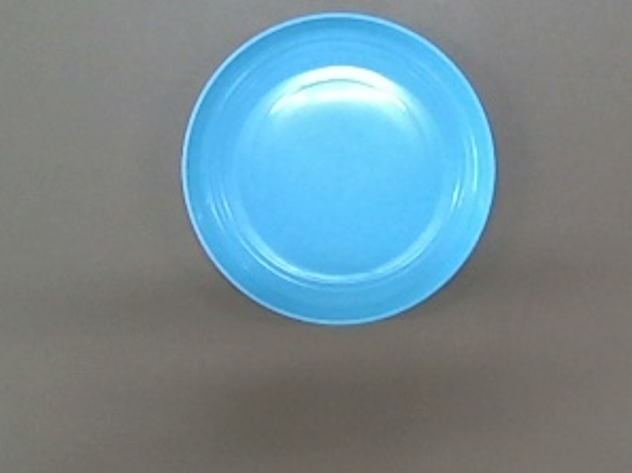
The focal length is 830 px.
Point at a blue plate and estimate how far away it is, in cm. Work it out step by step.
Position in the image: (337, 150)
Opposite edges: (184, 168), (494, 168)
Apparent size = 494 - 184 = 310 px
Actual size: about 19.6 cm
Depth = focal length * actual size / apparent size = 830 * 19.6 / 310 = 52.5 cm
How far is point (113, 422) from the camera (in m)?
0.56
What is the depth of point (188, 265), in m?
0.55
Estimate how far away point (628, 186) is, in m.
0.56
